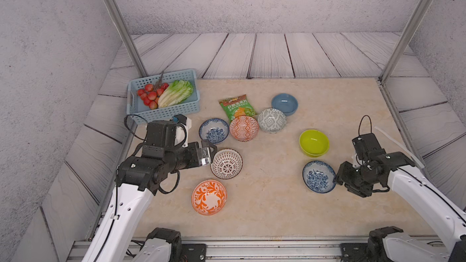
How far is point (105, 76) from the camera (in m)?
0.944
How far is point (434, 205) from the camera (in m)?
0.479
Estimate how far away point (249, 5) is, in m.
0.990
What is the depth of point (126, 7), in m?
0.986
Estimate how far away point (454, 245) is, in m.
0.407
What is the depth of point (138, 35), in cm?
108.8
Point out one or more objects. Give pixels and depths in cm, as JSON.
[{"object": "grey green patterned bowl", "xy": [272, 120], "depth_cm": 106.3}, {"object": "red patterned bowl", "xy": [243, 128], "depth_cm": 103.7}, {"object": "white brown lattice bowl", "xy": [226, 164], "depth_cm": 93.0}, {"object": "aluminium rail front", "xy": [244, 261], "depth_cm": 74.1}, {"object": "green lettuce head", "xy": [178, 91], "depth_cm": 110.6}, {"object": "red cherry tomatoes bunch", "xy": [150, 95], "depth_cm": 111.7}]
